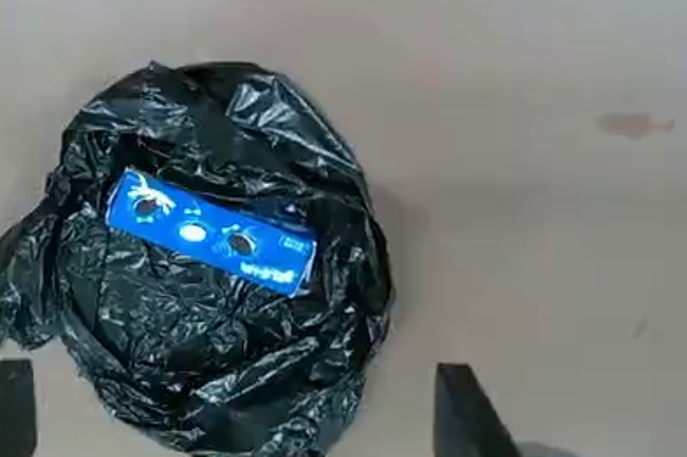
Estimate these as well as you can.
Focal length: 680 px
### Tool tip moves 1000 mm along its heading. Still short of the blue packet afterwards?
No.

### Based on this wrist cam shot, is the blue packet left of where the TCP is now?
Yes.

